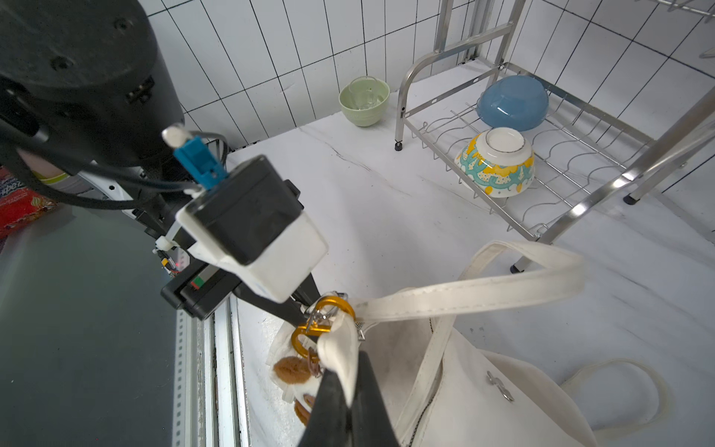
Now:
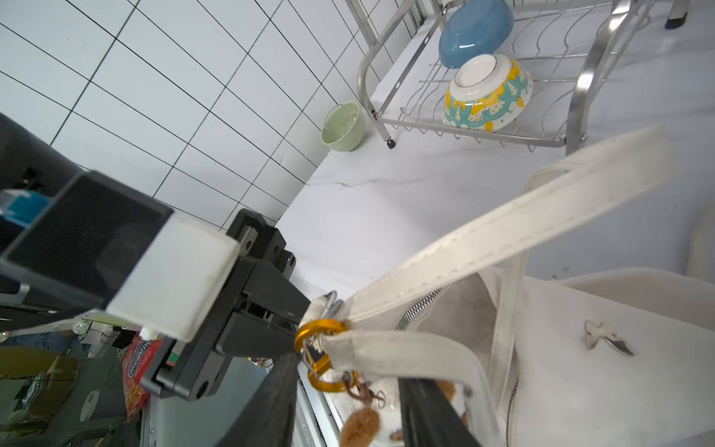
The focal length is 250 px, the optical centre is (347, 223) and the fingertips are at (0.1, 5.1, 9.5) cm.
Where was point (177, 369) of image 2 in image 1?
[200, 293]
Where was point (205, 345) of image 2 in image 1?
[228, 284]
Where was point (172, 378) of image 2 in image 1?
[194, 298]
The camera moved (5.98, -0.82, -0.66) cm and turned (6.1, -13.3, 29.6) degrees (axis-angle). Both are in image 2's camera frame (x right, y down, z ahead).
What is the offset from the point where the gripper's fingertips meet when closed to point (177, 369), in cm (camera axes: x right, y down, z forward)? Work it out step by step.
In image 1: (200, 293)
Lens distortion: small
With the camera's turn undone = (200, 293) rotated by (-6.1, 13.3, -29.6) degrees = (319, 363)
Parallax in x = 319 - 177 = 142 px
Pixels from centre = 319 - 347 = -28 px
Depth = (focal length * move right - pixels from centre * move ahead) / parallax = (250 * 5.98 - (-28) * (-0.66)) / 142 = (1495 - 18.48) / 142 = 1476.52 / 142 = 10.4 cm
Right of the camera: about -7.1 cm
Down from the camera: about 5.7 cm
From the fingertips = (right, down, depth) - fingertips = (-7.1, 5.7, 10.4) - (0.1, 5.1, 9.5) = (-7.2, 0.6, 0.9) cm
If I closed now, would that point be between the fingertips? no
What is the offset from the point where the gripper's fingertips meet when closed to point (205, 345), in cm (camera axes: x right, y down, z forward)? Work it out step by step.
In image 1: (228, 284)
Lens distortion: small
With the camera's turn undone = (228, 284) rotated by (-6.1, 13.3, -29.6) degrees = (337, 343)
Parallax in x = 337 - 205 = 132 px
Pixels from centre = 337 - 347 = -10 px
Depth = (focal length * move right - pixels from centre * move ahead) / parallax = (250 * 5.98 - (-10) * (-0.66)) / 132 = (1495 - 6.6) / 132 = 1488.4 / 132 = 11.3 cm
Right of the camera: about -6.4 cm
Down from the camera: about 5.1 cm
From the fingertips = (right, down, depth) - fingertips = (-6.4, 5.1, 11.3) - (0.1, 5.1, 9.5) = (-6.5, 0.0, 1.8) cm
If I closed now, would that point be between the fingertips? no
